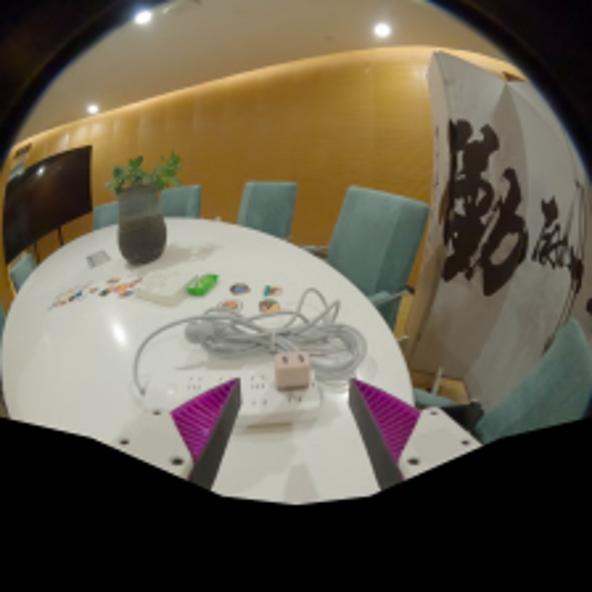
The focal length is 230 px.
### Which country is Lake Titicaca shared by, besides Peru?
Lake Titicaca is shared by Peru and Bolivia.

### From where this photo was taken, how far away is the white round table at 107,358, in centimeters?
30.5 centimetres.

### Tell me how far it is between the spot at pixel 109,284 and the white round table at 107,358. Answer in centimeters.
38.3 centimetres.

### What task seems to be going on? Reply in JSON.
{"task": "plugging a charger into a power strip or unplugging it"}

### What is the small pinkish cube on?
The small pinkish cube is on the white power strip.

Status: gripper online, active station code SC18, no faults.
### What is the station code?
SC18

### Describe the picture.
A gripper with purple-ridged fingers reaches over a white table holding a power strip, a coiled cable, a plant and small colourful items, with teal chairs around it.

